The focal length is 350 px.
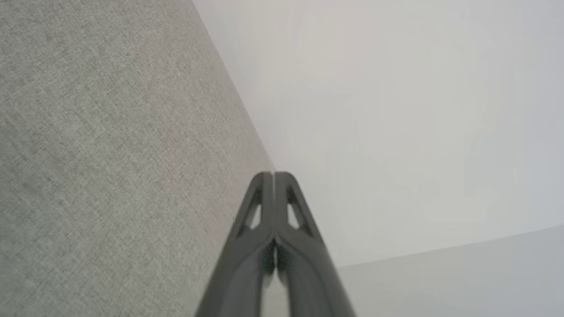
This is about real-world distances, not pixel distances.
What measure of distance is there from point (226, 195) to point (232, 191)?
1.3 cm

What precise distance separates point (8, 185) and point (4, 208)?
1.0 cm

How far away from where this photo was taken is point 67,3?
19.7cm

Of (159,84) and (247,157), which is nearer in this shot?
(159,84)

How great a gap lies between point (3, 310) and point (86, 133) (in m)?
0.090

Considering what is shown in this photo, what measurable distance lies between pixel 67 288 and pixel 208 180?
13.7 cm

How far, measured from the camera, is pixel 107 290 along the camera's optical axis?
186 mm

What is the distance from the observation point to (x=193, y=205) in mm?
264

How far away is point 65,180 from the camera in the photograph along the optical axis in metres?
0.175

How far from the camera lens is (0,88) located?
152 mm

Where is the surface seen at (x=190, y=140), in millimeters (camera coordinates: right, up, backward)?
(-74, 14, -282)

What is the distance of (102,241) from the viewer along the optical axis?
0.188 meters

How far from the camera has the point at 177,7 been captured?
327mm

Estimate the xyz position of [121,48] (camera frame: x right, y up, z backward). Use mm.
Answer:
(-110, 75, -234)

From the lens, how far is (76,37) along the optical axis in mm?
198

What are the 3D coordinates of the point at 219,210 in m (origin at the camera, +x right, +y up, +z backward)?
(-0.052, -0.042, -0.296)

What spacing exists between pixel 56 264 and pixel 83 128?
0.233 feet

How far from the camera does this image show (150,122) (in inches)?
9.59

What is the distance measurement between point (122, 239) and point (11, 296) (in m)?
0.061
